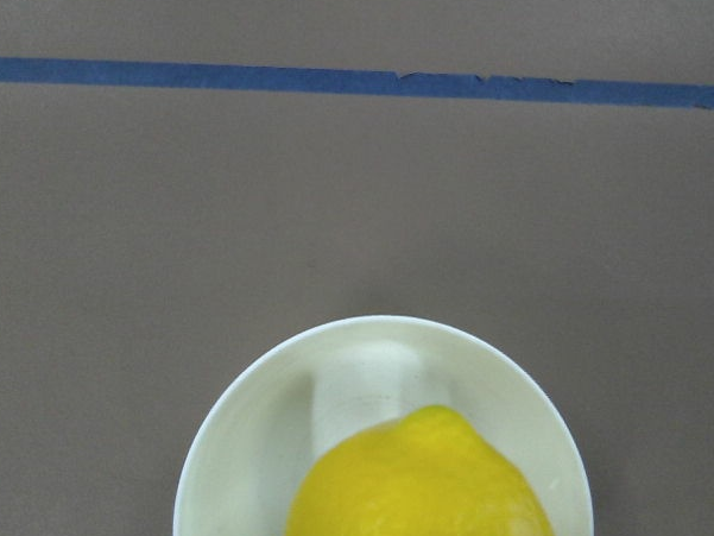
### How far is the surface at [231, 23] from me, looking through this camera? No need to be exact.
21 cm

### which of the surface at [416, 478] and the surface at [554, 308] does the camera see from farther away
The surface at [554, 308]

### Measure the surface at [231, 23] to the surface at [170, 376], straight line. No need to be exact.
14 cm

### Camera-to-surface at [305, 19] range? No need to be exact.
21 cm

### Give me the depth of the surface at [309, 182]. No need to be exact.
21 cm

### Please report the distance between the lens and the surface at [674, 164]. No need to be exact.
21 cm

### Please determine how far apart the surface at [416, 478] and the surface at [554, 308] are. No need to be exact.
10 cm

